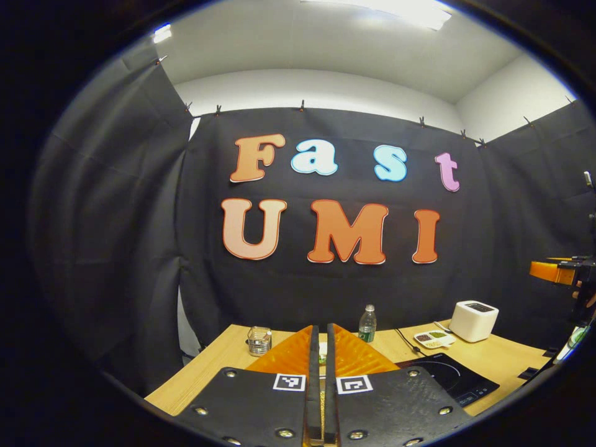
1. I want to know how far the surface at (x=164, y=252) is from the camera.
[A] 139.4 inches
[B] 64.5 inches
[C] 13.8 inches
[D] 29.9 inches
D
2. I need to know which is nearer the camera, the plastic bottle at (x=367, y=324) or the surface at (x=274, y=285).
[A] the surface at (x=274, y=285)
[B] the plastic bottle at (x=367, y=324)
B
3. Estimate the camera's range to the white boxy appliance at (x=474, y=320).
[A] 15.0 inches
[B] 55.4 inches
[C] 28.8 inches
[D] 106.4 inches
A
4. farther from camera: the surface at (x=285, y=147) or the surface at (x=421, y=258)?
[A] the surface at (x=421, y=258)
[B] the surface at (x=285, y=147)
B
